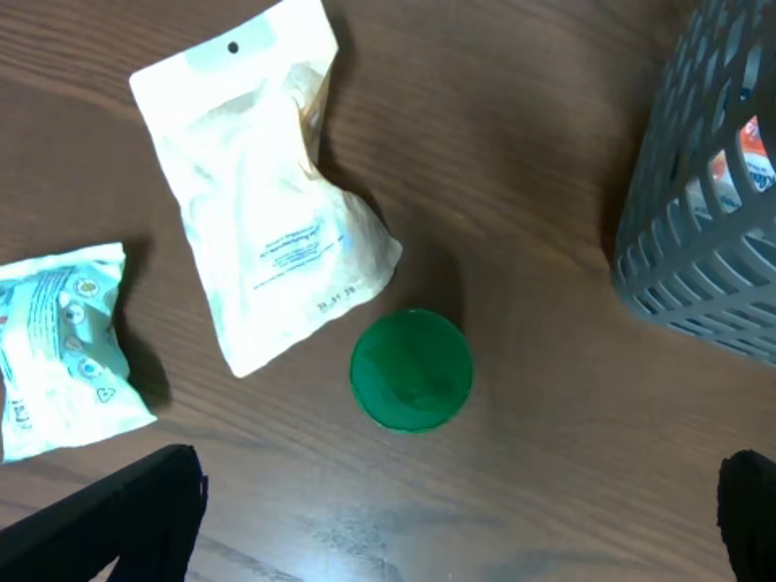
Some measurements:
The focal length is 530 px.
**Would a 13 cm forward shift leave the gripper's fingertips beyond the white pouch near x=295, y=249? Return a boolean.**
false

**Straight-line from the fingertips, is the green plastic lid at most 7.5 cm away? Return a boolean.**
false

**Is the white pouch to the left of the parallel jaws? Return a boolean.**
true

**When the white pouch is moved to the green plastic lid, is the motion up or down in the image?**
down

